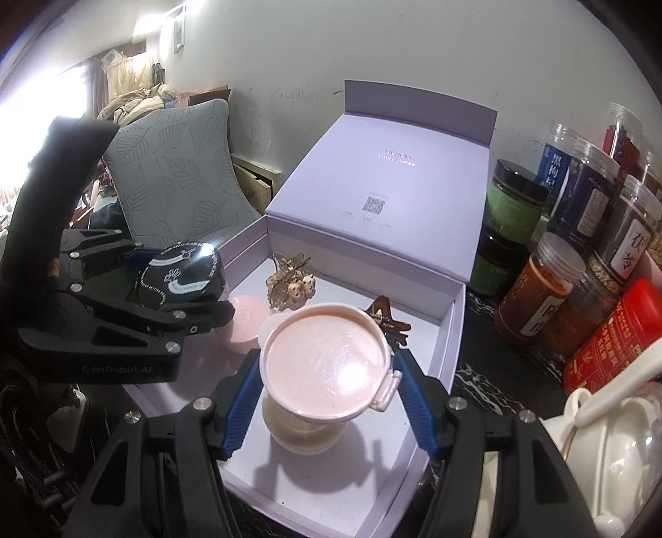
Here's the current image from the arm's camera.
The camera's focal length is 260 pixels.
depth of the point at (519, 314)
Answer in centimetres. Estimated at 20.8 cm.
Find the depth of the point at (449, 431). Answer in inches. About 2.6 in.
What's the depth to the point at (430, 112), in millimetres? That's 270 mm.
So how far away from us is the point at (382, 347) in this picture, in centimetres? It's roughly 11.0 cm from the lens.
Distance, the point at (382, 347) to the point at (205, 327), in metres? About 0.101 m, straight-line.
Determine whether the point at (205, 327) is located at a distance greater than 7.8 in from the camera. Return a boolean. false
